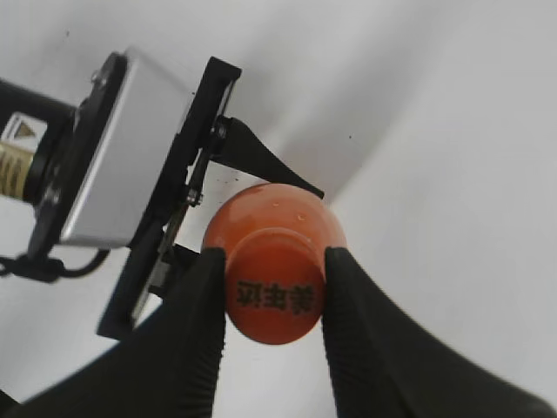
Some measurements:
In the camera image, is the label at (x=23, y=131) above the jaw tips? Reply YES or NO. YES
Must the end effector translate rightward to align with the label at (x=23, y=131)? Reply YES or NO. NO
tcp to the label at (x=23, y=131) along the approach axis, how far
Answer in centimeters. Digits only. 9.7
